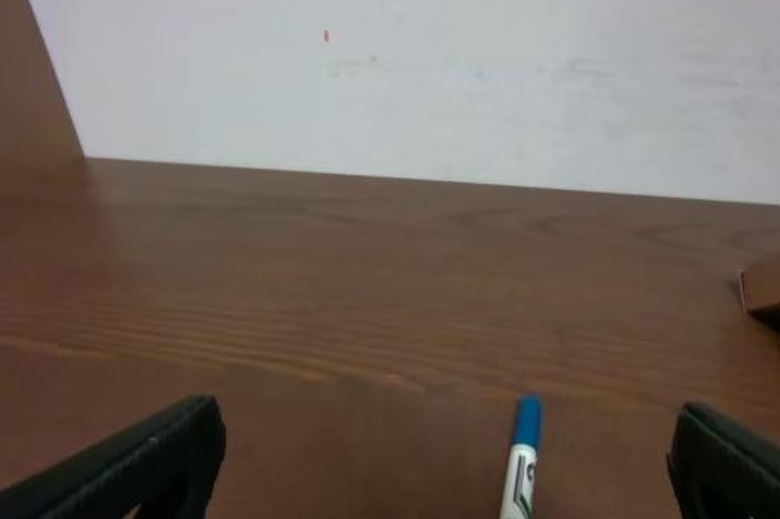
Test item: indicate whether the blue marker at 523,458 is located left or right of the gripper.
Relative to my fingers, the blue marker at 523,458 is on my right.
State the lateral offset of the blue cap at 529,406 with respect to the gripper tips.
Measured left/right from the fingertips, the blue cap at 529,406 sits 5.3 centimeters right.
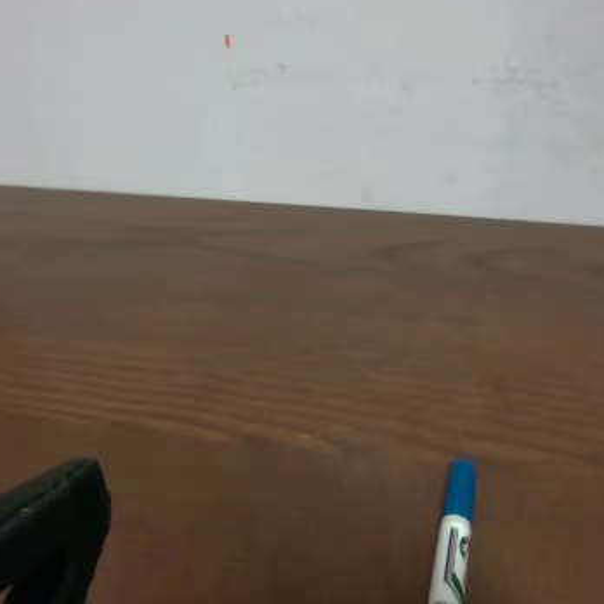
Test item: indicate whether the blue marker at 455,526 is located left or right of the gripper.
Relative to my fingers, the blue marker at 455,526 is on my right.
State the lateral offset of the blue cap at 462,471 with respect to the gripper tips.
Measured left/right from the fingertips, the blue cap at 462,471 sits 5.3 centimeters right.
